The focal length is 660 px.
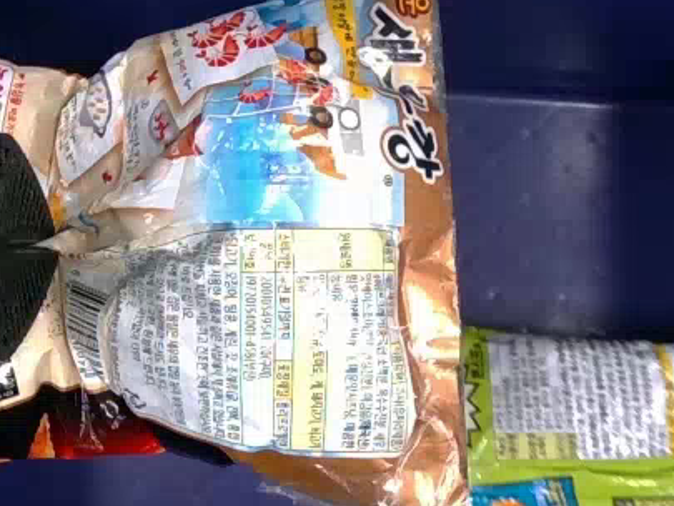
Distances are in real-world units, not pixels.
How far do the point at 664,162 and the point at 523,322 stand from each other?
89 mm

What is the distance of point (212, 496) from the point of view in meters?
0.255

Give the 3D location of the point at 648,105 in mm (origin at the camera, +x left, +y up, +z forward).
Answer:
(-128, 61, 283)

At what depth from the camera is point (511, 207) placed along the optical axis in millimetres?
272

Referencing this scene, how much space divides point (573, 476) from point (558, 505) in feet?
0.033

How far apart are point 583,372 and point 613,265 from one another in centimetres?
6.3

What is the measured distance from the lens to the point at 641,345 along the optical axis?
235 mm

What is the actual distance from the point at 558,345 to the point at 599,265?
54 mm

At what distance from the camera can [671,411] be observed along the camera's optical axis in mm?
223

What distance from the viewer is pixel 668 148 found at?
28.1 cm

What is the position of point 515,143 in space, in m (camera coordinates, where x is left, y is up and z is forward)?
(-0.072, 0.045, 0.275)

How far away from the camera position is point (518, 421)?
0.223m

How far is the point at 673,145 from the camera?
281 millimetres

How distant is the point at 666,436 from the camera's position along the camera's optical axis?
0.724 ft

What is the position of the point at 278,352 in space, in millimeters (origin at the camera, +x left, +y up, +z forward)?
(11, -19, 123)

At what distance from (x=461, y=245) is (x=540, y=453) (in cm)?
8.5

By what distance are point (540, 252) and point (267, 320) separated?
0.576 feet

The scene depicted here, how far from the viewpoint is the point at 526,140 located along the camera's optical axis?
0.275 metres
